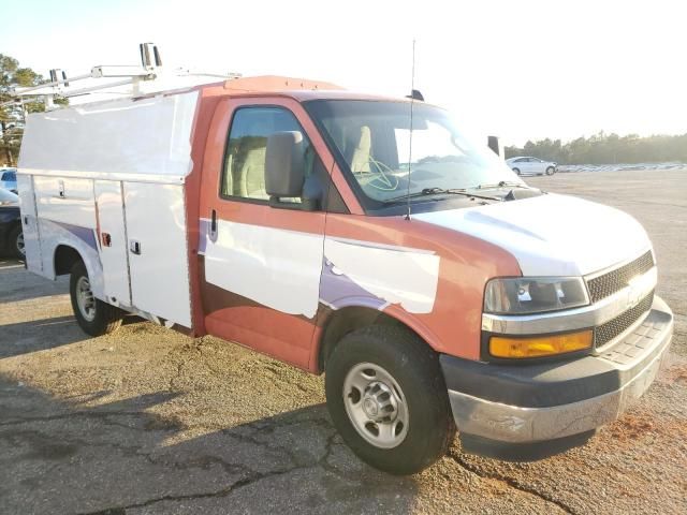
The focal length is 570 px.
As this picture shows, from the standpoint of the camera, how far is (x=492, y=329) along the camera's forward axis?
8.77 feet

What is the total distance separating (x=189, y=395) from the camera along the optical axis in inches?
173

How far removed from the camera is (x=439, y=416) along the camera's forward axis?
115 inches

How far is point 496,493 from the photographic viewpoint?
10.1 ft

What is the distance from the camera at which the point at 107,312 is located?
5707 mm

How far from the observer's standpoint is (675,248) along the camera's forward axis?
9750 millimetres

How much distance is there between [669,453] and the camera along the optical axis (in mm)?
3398

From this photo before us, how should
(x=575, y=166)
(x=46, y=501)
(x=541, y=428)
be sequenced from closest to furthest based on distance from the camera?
(x=541, y=428) < (x=46, y=501) < (x=575, y=166)

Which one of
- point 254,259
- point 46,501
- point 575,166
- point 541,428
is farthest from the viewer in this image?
point 575,166

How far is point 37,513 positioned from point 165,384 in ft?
5.44

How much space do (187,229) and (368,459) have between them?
2.10m

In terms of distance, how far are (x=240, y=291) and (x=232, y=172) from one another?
0.85m

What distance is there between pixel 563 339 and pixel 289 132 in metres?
1.84

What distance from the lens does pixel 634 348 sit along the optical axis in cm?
304

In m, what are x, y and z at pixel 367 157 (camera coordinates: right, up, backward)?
(0.15, 0.62, -3.52)

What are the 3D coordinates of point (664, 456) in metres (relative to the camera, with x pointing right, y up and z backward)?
(1.91, -1.18, -3.37)

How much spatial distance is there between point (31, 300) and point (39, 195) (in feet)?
6.30

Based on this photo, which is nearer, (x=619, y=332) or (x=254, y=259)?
(x=619, y=332)

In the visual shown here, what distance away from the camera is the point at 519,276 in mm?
2660

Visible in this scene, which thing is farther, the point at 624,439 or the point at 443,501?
the point at 624,439

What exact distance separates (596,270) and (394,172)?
4.33 feet

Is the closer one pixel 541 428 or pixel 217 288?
pixel 541 428

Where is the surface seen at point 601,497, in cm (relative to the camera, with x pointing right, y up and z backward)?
(136, -127, -300)
